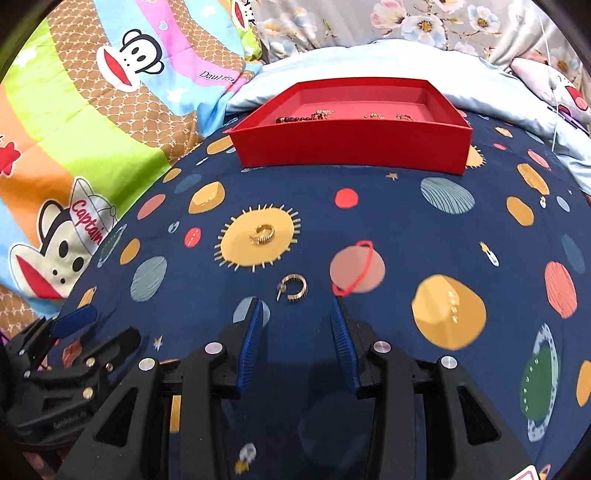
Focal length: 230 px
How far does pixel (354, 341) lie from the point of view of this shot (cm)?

Around 8.2 cm.

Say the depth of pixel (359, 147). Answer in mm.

Approximately 189 mm.

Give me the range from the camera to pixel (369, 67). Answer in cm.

42.8 cm.

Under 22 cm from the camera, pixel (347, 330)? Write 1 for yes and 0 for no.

1

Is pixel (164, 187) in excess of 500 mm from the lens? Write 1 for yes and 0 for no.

0

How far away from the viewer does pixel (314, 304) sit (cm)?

Roughly 13.1 cm.

